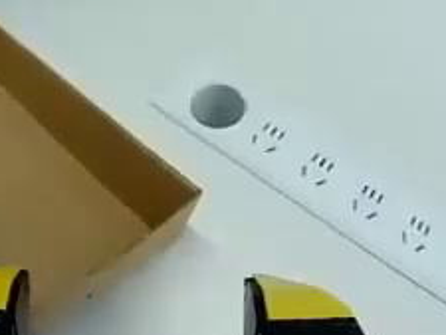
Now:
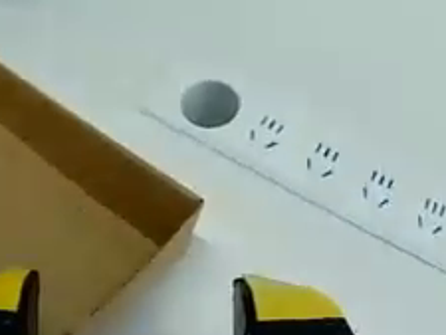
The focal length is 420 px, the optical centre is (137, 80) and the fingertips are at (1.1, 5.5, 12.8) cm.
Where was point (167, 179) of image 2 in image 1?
[169, 168]
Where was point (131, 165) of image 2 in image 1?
[137, 152]
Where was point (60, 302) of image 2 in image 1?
[53, 271]
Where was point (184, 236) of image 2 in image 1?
[179, 223]
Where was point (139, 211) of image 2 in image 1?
[138, 195]
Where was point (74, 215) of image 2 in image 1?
[76, 193]
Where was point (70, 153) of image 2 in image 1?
[79, 136]
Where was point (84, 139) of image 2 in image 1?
[94, 124]
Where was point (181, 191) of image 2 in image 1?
[181, 181]
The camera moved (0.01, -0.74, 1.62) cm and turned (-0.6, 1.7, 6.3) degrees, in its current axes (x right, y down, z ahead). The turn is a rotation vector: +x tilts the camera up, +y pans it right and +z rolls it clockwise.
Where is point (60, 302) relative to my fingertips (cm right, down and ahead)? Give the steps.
Same point in image 1: (53, 271)
Lens distortion: too large to triangulate
Estimated depth ~ 17.3 cm
Right of the camera ~ -3.6 cm
Down from the camera ~ 10.3 cm
From the fingertips = (right, down, depth) - fingertips = (-3.6, 10.3, 17.3) - (1.1, 5.5, 12.8) = (-4.7, 4.8, 4.5) cm
If I closed now, would that point be between the fingertips? no
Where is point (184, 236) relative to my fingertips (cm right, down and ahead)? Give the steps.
Same point in image 1: (179, 223)
Lens distortion: too large to triangulate
Estimated depth ~ 19.7 cm
Right of the camera ~ 2.3 cm
Down from the camera ~ 7.7 cm
From the fingertips = (right, down, depth) - fingertips = (2.3, 7.7, 19.7) - (1.1, 5.5, 12.8) = (1.2, 2.2, 6.9) cm
If I closed now, would that point be between the fingertips? no
